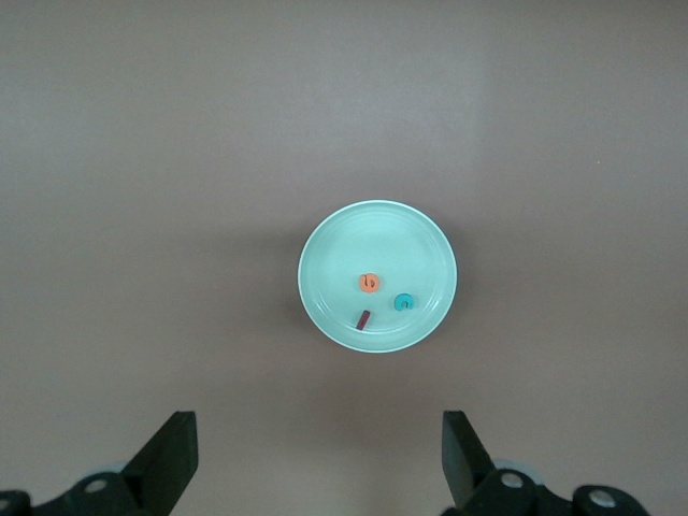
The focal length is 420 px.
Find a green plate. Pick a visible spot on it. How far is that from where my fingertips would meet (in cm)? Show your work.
Where the fingertips would meet: pixel (321, 420), depth: about 16.4 cm
Green plate: pixel (383, 239), depth: about 52.8 cm
Forward = object depth - fingertip depth = 52.8 - 16.4 = 36.4 cm
Right of the fingertips: about 5.6 cm
Down from the fingertips: about -9.2 cm
Straight-line distance = sqrt(forward^2 + right^2 + down^2) = sqrt(36.4^2 + 5.6^2 + (-9.2)^2) = 38.0 cm
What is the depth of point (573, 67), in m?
0.48
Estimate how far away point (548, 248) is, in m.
0.53
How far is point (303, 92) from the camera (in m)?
0.50
